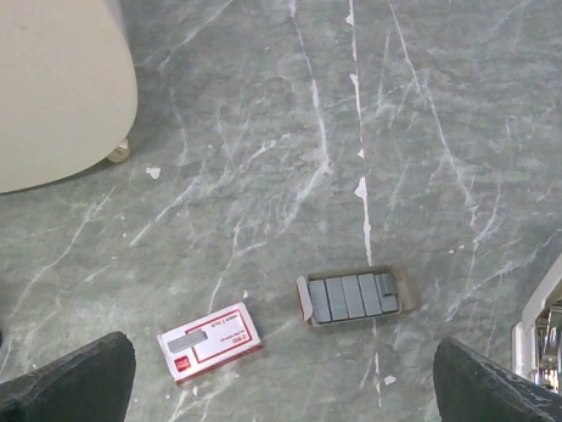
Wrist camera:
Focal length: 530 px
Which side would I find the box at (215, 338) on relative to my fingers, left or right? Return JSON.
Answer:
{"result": "left"}
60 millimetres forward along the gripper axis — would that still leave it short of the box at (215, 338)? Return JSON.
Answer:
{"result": true}
